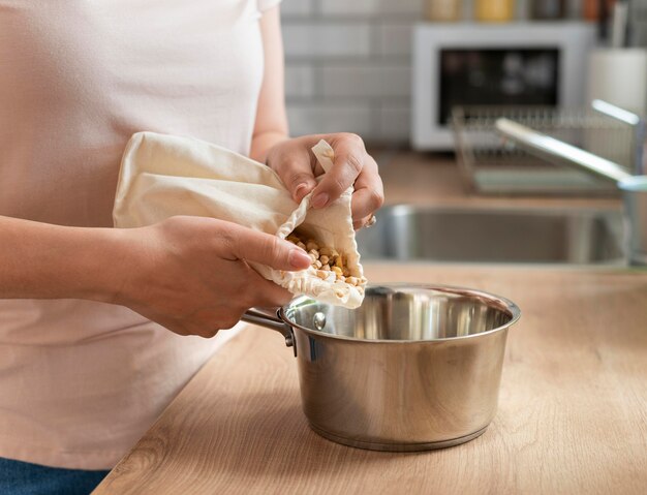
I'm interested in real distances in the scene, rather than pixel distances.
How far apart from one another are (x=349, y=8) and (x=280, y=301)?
1.59m

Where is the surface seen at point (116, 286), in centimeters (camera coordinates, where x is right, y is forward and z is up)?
(-14, 61, -3)

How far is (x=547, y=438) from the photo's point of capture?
25.7 inches

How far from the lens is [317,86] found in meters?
2.15

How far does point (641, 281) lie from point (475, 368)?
0.54 meters

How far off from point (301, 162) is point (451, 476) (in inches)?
11.3

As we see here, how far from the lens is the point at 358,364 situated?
616 millimetres

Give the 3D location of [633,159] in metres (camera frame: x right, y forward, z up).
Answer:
(0.51, 1.47, 0.15)

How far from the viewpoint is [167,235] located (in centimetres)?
61

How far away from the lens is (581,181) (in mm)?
1639

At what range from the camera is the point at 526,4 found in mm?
2068

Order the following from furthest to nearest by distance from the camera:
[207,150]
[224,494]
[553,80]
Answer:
[553,80] → [207,150] → [224,494]

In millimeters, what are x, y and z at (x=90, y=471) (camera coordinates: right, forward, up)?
(-199, 763, -192)

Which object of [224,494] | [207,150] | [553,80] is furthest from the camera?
[553,80]

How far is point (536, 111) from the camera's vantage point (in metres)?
1.88

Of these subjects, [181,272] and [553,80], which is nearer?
[181,272]

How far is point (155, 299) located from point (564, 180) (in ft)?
3.85

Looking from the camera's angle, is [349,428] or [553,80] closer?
[349,428]

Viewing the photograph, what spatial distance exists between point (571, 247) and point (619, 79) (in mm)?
421

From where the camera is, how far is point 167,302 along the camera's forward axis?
63 centimetres

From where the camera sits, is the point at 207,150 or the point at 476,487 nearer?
the point at 476,487

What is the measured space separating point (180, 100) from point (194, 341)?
8.5 inches

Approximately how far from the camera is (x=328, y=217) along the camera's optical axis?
2.18 feet
